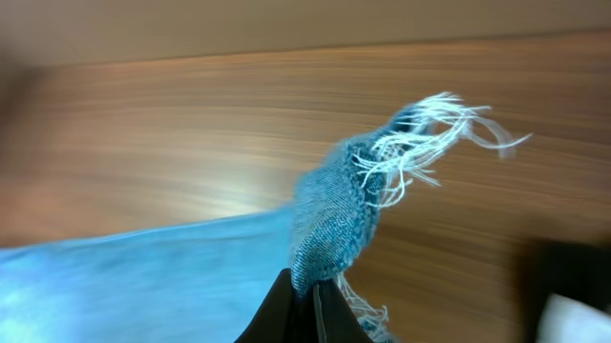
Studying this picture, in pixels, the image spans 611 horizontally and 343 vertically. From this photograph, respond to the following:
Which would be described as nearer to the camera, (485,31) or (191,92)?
(485,31)

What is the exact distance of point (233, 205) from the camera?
1.269 feet

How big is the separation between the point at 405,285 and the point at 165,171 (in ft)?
1.175

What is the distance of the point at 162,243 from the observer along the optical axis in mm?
407

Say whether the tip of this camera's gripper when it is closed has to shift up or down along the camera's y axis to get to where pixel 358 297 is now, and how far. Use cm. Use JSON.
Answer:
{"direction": "down", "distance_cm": 8.5}

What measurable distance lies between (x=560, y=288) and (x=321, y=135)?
259mm

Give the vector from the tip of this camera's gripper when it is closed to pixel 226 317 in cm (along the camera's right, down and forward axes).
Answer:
(-8.2, 12.5, 24.0)

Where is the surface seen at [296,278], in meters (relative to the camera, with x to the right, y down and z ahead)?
(-0.002, 0.030, 0.085)

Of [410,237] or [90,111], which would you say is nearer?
[410,237]

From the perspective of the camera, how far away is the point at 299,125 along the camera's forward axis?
0.390m

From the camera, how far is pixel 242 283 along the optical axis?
0.342 meters

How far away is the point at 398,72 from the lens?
36.1 cm

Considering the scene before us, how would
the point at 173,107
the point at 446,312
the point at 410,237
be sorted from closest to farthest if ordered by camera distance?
the point at 446,312, the point at 410,237, the point at 173,107

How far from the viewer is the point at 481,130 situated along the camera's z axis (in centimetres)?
30.2

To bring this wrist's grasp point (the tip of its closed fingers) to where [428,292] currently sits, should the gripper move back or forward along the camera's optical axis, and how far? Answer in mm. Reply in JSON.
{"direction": "forward", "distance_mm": 176}

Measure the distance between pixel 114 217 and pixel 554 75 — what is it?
575 mm

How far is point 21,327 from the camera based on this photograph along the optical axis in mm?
440

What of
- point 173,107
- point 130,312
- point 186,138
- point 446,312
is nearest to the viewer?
point 446,312

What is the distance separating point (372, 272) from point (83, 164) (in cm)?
53.1

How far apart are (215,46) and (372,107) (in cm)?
27.6

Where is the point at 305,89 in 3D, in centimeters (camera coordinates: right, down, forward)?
(0.3, -10.7, 40.8)

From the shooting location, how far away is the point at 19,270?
50.5 centimetres

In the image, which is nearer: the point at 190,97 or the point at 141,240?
the point at 141,240

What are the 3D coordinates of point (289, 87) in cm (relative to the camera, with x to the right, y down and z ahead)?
(-1.7, -11.3, 42.0)

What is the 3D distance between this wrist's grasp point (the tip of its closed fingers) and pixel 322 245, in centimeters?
1.3

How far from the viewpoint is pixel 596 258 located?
0.234m

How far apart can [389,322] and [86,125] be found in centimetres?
62.4
